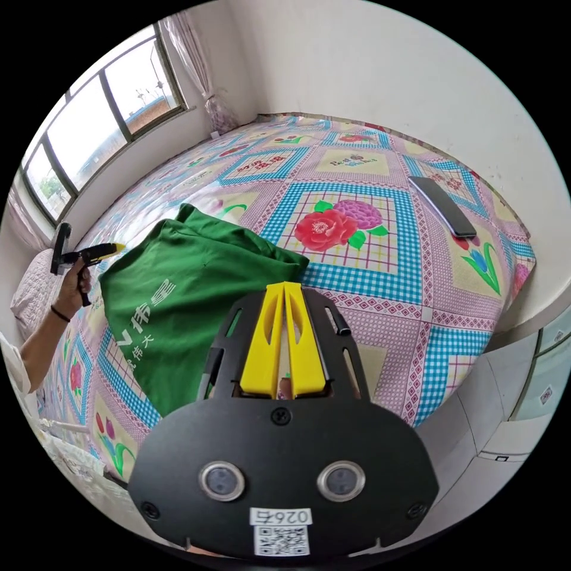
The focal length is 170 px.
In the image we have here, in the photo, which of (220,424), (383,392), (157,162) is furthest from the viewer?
(157,162)

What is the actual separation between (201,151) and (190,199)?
1073 millimetres

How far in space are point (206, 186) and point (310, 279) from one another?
603 millimetres

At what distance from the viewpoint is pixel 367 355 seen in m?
0.21

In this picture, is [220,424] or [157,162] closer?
[220,424]

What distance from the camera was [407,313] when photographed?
219 millimetres

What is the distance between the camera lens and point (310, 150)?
1.781 feet

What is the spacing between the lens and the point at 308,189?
1.294 ft

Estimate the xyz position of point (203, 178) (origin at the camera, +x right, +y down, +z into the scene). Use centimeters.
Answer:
(-37.7, -51.0, 61.8)

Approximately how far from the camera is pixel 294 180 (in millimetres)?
431

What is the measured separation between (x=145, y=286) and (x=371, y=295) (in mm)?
460

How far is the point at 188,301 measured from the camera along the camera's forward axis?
26.3 centimetres

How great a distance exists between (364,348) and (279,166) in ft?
1.98

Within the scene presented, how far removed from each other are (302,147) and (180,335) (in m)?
0.81

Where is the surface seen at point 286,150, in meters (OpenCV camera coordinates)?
(0.002, -0.605, 0.584)

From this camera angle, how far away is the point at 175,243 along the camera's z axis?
35.6 cm

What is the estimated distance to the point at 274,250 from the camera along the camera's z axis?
0.895 feet

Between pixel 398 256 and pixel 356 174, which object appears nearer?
pixel 398 256

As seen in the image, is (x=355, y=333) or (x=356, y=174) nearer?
(x=355, y=333)

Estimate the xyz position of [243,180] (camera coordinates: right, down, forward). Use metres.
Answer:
(-0.146, -0.377, 0.497)

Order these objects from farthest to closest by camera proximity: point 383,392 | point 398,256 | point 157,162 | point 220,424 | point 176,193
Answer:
point 157,162 → point 176,193 → point 398,256 → point 383,392 → point 220,424

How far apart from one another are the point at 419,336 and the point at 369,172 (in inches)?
18.33

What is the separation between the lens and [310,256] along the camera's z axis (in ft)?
0.96
